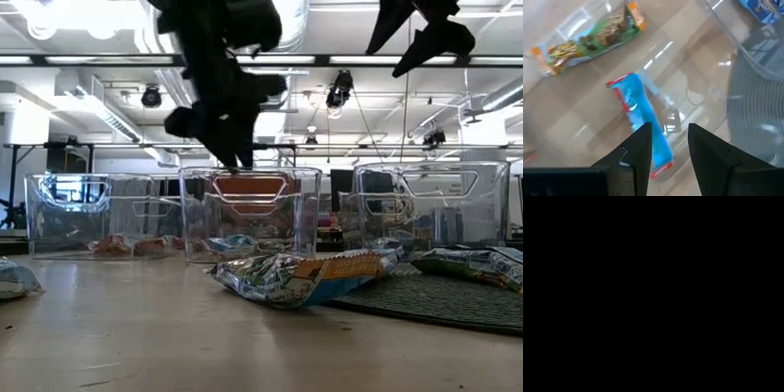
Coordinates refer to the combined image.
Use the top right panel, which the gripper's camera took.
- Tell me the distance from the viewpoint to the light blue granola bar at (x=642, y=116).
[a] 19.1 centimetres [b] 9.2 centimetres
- a
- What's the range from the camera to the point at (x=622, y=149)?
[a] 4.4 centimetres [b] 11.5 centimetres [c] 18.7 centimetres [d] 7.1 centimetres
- d
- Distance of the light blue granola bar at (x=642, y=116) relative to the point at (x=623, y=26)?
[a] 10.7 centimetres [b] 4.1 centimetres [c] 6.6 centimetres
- a
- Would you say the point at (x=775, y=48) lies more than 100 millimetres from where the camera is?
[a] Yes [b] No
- a
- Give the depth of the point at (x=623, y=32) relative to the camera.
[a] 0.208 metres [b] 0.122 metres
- a
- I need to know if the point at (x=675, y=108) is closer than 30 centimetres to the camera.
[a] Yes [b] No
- a
